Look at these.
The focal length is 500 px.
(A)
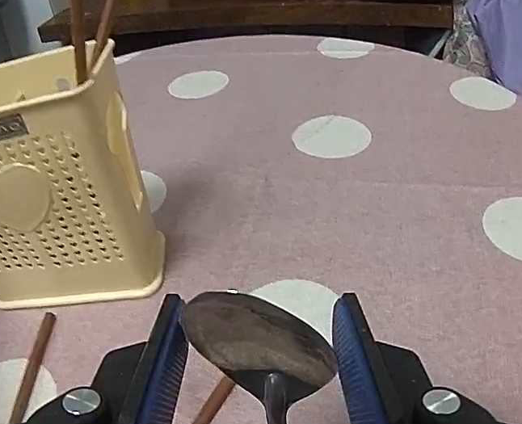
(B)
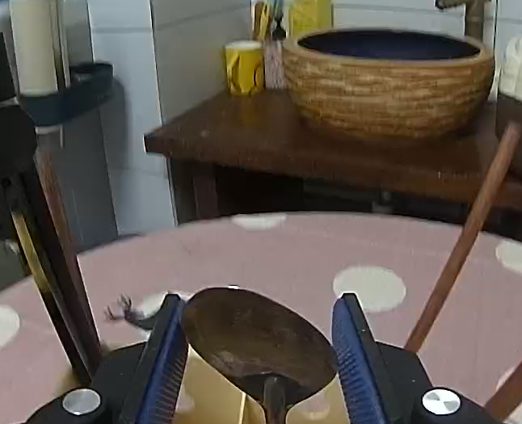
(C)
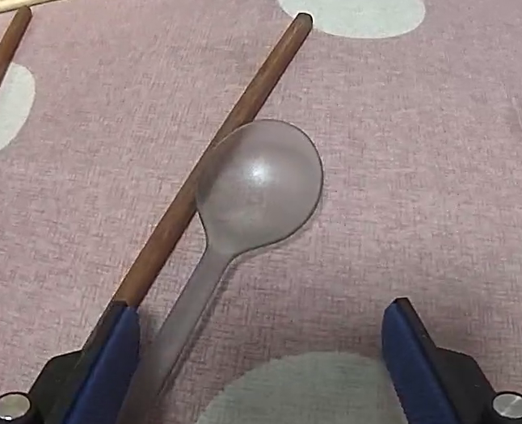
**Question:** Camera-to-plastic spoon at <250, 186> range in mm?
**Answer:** 152 millimetres

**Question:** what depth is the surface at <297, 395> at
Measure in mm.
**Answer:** 118 millimetres

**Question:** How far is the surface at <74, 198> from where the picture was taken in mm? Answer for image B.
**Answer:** 971 millimetres

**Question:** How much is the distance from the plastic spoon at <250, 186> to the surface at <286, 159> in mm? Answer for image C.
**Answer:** 16 millimetres

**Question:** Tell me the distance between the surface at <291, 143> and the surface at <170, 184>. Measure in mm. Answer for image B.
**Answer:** 305 millimetres

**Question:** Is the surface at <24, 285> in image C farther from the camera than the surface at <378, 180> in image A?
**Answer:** No

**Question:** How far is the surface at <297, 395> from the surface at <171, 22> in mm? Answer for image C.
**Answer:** 166 millimetres

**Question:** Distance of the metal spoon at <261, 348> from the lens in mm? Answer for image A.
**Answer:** 125 millimetres

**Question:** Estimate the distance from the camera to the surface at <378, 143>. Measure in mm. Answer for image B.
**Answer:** 769 millimetres

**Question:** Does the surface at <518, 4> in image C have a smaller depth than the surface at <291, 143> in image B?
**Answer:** Yes

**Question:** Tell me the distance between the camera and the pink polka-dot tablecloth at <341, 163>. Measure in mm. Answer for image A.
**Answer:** 407 millimetres

